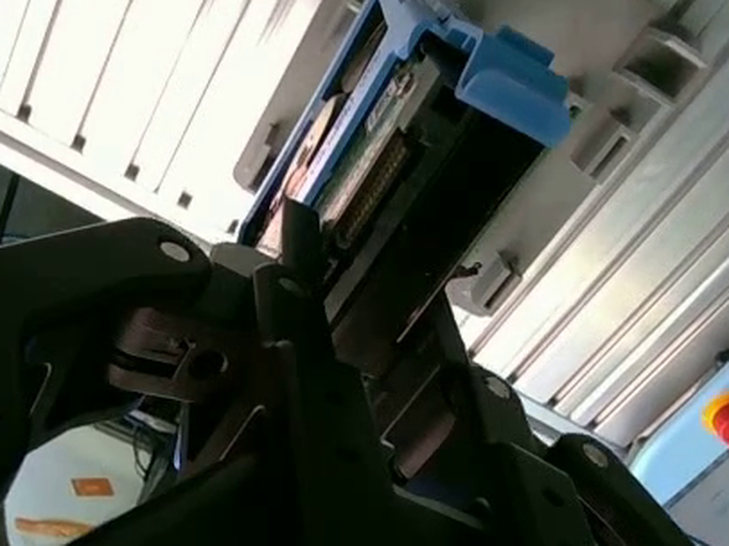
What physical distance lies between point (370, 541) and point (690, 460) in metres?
0.525

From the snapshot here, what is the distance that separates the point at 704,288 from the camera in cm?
51.3

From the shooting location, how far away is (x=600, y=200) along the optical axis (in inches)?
19.04

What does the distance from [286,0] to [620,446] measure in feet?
1.360

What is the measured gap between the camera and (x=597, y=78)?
0.442 meters

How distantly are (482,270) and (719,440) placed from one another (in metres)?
0.212

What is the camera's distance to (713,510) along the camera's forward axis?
0.559m

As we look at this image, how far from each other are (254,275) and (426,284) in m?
0.035

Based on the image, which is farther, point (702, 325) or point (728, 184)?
point (702, 325)

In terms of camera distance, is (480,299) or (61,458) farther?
(61,458)

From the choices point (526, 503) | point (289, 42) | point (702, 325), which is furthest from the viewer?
point (702, 325)

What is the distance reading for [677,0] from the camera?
1.417 feet

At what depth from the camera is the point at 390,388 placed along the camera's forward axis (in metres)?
0.140

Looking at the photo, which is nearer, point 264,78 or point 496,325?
point 264,78

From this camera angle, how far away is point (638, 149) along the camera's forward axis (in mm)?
470

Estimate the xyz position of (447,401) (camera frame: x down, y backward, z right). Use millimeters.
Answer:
(23, -129, 15)

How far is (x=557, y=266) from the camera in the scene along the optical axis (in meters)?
0.505

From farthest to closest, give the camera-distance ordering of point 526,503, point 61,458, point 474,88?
point 61,458 → point 474,88 → point 526,503

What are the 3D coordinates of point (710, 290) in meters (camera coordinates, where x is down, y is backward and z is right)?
(0.013, -0.513, 0.237)

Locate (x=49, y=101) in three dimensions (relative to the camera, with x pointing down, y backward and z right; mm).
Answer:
(-113, -456, -206)

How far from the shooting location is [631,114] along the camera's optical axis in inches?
17.75

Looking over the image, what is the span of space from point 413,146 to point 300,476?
0.072 metres

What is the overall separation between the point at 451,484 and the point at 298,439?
1.64 inches
